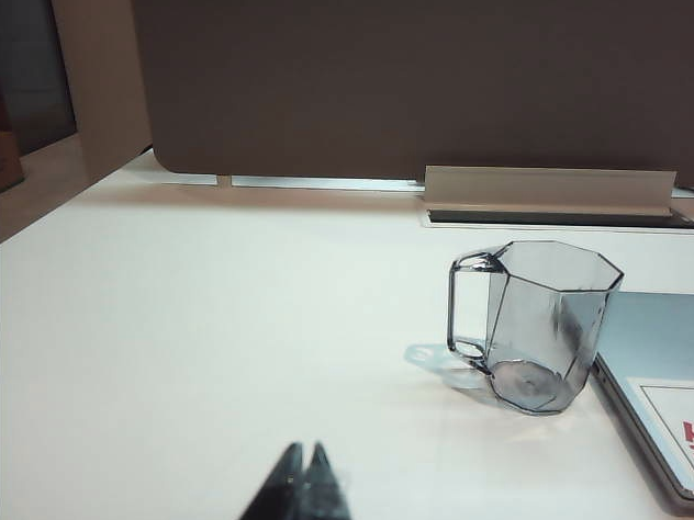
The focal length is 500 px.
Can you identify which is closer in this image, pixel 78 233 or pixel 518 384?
pixel 518 384

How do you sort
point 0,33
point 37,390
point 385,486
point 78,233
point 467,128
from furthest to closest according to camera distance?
point 0,33, point 467,128, point 78,233, point 37,390, point 385,486

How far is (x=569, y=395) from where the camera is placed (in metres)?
0.337

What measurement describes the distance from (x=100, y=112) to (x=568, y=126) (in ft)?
7.220

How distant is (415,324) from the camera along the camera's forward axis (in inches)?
17.63

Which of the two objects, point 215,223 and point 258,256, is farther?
point 215,223

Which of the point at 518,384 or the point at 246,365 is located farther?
the point at 246,365

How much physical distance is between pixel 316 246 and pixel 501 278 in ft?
1.012

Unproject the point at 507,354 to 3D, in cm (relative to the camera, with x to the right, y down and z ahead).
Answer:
(10.9, 6.4, 33.6)

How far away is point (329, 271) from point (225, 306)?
0.121 metres

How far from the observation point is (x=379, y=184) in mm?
800

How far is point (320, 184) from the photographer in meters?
0.803

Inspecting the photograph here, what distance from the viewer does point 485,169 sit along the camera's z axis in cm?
73.4

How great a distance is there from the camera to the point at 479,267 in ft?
1.121

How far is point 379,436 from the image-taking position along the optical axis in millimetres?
326

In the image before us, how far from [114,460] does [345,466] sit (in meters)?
0.140

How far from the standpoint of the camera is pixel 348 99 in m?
0.723

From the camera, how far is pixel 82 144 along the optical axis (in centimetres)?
240.5

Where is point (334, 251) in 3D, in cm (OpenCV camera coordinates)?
(-1.5, -1.0, 58.7)

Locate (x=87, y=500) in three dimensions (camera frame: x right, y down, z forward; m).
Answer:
(-0.144, 0.134, 0.280)

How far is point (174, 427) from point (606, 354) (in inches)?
12.41

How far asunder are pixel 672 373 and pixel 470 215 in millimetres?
384

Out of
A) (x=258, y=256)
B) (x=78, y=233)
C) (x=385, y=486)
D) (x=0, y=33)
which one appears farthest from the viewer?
(x=0, y=33)
